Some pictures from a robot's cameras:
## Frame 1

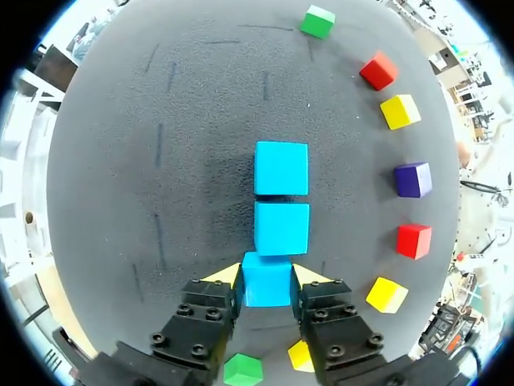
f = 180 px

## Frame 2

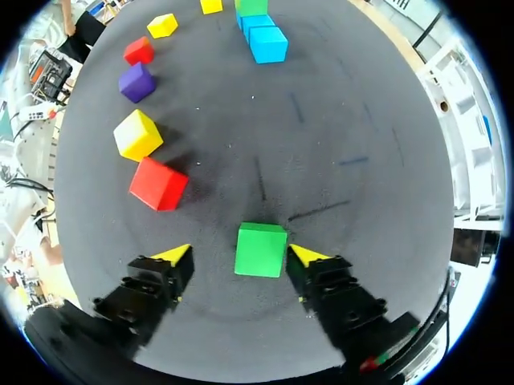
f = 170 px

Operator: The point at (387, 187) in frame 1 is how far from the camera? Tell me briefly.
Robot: Looks like 135 mm.
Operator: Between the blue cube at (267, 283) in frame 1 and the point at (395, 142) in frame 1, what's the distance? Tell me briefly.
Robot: About 183 mm.
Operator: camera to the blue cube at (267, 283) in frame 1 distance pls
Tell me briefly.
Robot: Maybe 95 mm.
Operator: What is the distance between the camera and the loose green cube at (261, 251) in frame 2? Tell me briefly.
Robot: The camera is 98 mm from the loose green cube at (261, 251) in frame 2.
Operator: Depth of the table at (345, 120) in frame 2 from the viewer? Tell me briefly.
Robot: Somewhere near 131 mm.
